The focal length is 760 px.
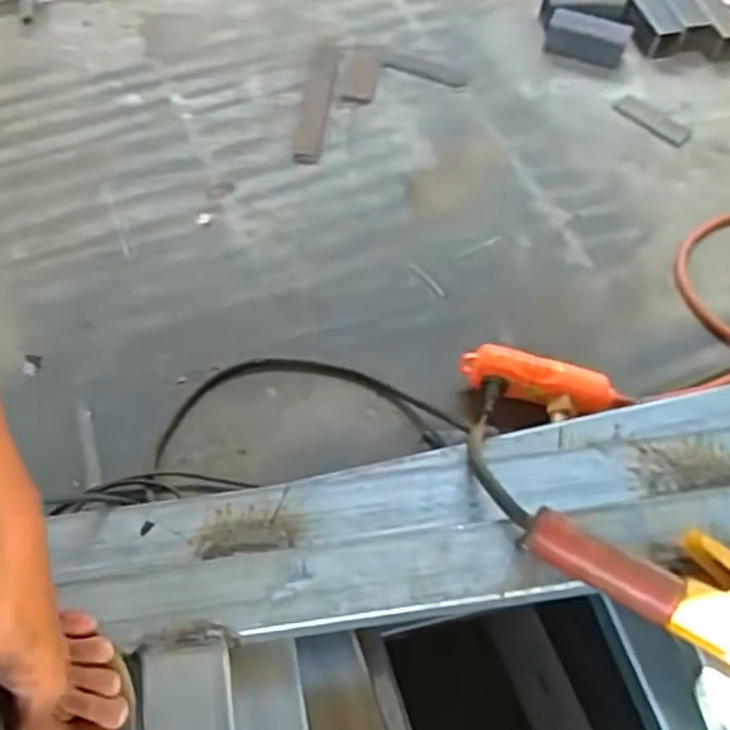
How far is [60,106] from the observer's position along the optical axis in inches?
51.38

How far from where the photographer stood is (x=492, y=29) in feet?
4.807

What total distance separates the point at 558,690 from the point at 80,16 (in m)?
1.352

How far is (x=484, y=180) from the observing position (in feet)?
4.109

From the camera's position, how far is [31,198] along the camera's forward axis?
3.873 feet

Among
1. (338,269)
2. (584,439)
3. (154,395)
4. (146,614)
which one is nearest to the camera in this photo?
(146,614)

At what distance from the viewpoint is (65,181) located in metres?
1.211

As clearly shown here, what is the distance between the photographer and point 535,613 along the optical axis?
0.767 m

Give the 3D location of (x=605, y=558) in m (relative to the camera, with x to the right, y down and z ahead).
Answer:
(0.165, 0.135, 0.532)

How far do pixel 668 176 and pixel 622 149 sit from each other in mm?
84

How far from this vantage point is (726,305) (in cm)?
114.3

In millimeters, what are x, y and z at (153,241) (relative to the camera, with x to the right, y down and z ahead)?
(-315, -179, 1141)

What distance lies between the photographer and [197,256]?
1.130 metres

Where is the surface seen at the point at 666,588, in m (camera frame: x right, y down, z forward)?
(0.202, 0.151, 0.519)

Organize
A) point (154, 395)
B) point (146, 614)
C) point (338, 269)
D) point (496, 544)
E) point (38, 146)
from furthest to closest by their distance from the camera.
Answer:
point (38, 146)
point (338, 269)
point (154, 395)
point (496, 544)
point (146, 614)

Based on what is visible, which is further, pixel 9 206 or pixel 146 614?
pixel 9 206

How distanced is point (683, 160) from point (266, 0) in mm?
788

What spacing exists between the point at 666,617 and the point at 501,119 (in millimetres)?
984

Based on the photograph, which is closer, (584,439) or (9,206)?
(584,439)

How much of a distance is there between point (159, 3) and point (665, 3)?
87.3cm

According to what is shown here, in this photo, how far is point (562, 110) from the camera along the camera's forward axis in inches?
54.29

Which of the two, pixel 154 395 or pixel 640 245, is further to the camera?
pixel 640 245

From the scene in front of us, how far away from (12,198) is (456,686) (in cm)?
95.7
